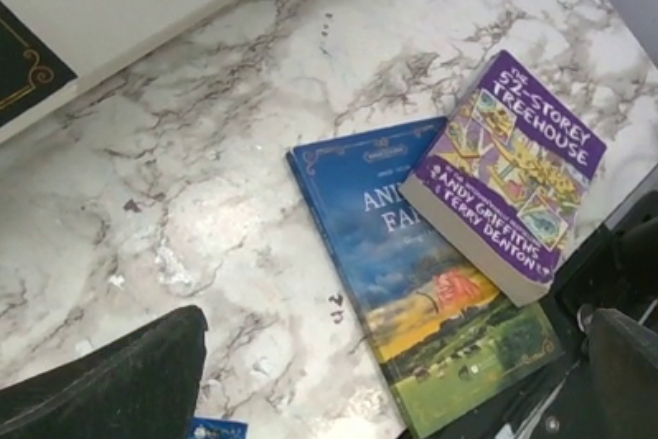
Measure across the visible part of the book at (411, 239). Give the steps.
True size ≈ 20.6 cm
Opposite edges: (360, 136), (490, 396)
Apparent size = sqrt((490 - 360)^2 + (396 - 136)^2) = 291 px
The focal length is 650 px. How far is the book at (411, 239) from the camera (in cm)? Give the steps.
Distance = focal length * true size / apparent size = 650 * 20.6 / 291 = 46.0 cm
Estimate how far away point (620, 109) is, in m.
0.675
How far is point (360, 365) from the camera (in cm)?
41.6
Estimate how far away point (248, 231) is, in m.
0.407
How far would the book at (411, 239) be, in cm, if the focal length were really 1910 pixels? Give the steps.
Distance = focal length * true size / apparent size = 1910 * 20.6 / 291 = 135.2 cm
